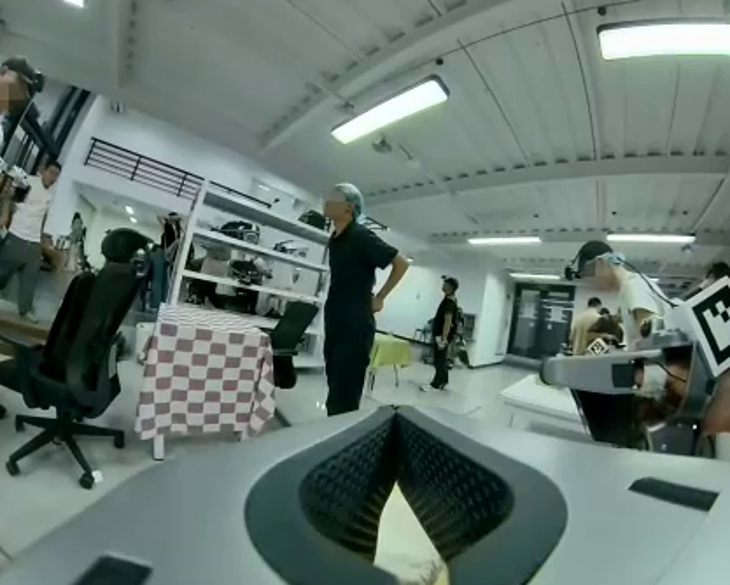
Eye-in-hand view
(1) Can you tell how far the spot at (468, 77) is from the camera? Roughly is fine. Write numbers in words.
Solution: One hundred sixty-five centimetres.
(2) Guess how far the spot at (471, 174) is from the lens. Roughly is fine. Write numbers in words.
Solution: Three hundred six centimetres.
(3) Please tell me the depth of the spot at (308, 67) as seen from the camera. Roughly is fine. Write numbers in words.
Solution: One hundred eighty-seven centimetres.
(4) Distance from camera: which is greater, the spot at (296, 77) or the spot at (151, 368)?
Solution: The spot at (296, 77).
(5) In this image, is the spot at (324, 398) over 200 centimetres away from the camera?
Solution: Yes.
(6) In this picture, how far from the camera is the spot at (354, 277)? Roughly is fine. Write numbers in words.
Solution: One hundred fifty-three centimetres.
